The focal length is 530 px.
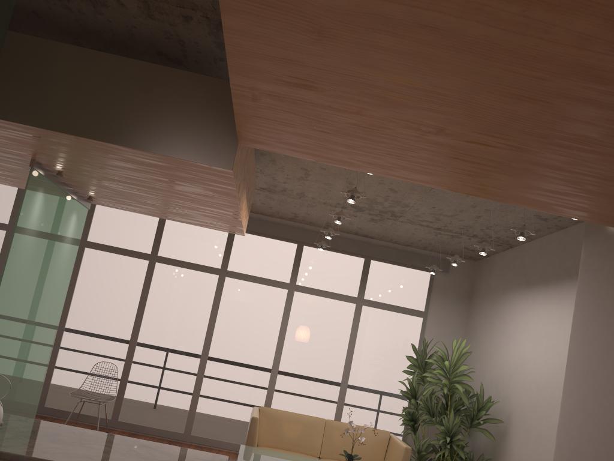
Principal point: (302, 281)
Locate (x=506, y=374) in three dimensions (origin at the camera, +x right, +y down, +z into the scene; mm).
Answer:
(2404, 1095, 6245)

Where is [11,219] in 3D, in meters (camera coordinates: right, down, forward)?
(-4.15, -0.88, 7.52)

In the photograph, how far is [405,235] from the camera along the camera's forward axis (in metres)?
7.29

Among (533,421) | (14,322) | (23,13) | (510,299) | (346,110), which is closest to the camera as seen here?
(346,110)

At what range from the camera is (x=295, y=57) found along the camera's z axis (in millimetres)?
2210

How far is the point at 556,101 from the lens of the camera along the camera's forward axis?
214 cm

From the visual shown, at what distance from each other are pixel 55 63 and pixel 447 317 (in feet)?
20.1

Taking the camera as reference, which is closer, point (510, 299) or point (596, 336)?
point (596, 336)

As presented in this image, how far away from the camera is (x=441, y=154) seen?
2.88m

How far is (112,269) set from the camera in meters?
7.56

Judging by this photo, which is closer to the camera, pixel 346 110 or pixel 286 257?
pixel 346 110

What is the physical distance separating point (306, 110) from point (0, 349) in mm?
3148

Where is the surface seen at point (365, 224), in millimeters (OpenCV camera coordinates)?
(842, -771, 7147)

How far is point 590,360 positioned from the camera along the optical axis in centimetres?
356

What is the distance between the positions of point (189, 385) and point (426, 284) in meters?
3.75

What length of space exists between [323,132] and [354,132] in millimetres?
184

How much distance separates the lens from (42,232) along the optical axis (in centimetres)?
445

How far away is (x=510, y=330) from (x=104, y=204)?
15.8 ft

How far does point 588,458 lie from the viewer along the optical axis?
3.37 meters

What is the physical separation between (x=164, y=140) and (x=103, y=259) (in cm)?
472

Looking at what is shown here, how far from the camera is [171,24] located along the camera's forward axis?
10.7 ft

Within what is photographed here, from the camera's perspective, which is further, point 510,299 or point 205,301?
point 205,301

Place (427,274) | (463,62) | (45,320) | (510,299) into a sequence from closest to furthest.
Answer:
1. (463,62)
2. (45,320)
3. (510,299)
4. (427,274)
